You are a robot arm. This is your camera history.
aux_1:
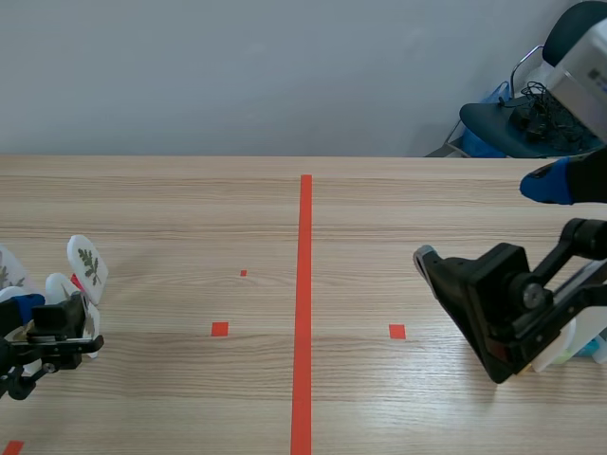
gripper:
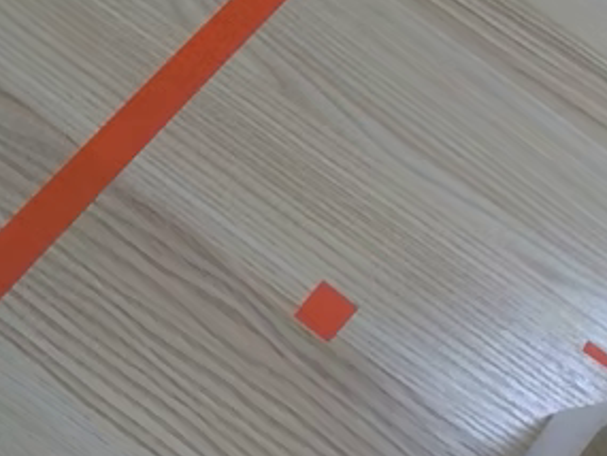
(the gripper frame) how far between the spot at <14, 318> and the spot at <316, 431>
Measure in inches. ~5.0 inches.
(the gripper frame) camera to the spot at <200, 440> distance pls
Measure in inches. ~13.0 inches.
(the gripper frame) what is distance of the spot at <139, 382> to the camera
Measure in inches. ~13.2 inches.
